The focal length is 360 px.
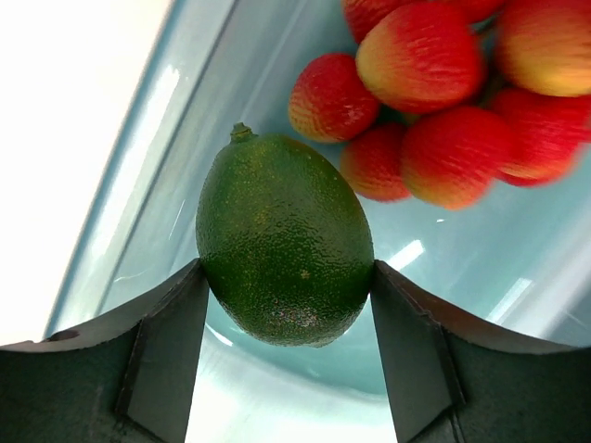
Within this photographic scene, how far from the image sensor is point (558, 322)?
242mm

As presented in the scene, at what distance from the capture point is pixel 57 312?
0.695 ft

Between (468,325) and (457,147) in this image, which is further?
(457,147)

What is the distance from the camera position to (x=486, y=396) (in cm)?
6.0

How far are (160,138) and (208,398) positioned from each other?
0.170 meters

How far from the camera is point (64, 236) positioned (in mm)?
198

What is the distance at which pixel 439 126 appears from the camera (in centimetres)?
13.0

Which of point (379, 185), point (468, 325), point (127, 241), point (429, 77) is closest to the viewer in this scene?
point (468, 325)

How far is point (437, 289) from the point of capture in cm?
22.6

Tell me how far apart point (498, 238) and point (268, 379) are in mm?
171

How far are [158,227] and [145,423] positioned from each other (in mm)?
132

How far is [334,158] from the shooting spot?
186 mm

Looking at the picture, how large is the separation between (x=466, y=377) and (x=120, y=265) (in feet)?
0.628

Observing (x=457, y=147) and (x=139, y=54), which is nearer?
(x=457, y=147)

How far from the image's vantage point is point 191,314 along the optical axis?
0.386 feet

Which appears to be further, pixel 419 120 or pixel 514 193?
pixel 514 193

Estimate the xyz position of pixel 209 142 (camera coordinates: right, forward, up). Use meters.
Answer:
(-0.045, 0.189, 0.041)

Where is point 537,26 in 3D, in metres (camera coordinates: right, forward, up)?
(0.079, 0.117, 0.064)

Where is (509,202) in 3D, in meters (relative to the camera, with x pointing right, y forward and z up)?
(0.127, 0.212, 0.011)

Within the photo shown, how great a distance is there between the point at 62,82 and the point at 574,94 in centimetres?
21.7

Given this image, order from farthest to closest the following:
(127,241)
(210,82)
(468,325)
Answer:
(127,241) > (210,82) > (468,325)

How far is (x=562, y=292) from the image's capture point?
0.235 meters

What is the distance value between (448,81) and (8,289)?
0.809 ft
